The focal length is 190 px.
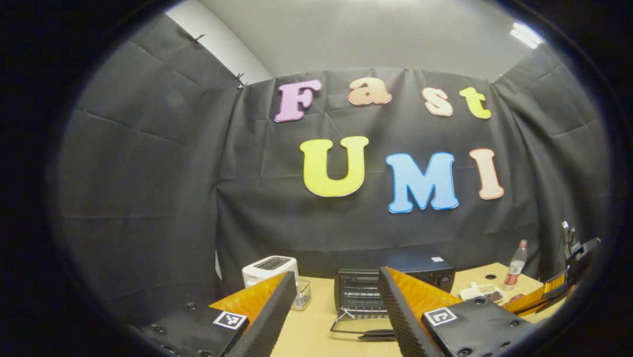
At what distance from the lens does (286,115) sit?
1.068m

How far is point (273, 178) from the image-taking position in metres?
0.961

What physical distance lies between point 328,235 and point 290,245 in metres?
0.206

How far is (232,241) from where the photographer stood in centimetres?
92.1

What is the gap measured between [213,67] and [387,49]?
6.471 ft

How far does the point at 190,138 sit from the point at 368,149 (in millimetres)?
946

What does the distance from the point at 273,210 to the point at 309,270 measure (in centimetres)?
39.2

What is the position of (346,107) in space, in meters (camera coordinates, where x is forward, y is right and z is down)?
(0.991, 0.163, -0.468)

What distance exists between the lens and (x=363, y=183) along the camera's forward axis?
85.6cm

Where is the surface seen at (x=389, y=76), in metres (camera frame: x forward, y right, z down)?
(0.981, 0.459, -0.765)

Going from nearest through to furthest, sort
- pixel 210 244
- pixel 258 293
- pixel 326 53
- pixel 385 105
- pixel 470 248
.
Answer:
1. pixel 258 293
2. pixel 470 248
3. pixel 210 244
4. pixel 385 105
5. pixel 326 53

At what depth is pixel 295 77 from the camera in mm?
1160

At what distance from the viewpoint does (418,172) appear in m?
0.797

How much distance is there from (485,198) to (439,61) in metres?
2.124

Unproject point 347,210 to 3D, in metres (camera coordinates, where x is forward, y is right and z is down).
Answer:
(0.846, 0.143, 0.171)

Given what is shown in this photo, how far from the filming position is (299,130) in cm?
101.4

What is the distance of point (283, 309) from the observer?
0.324ft

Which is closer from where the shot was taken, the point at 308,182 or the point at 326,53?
the point at 308,182

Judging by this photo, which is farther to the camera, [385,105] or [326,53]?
[326,53]

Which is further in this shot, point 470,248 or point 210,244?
point 210,244

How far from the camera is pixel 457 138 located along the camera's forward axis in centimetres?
77.6

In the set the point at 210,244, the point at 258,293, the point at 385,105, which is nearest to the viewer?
the point at 258,293

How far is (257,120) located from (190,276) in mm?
1077
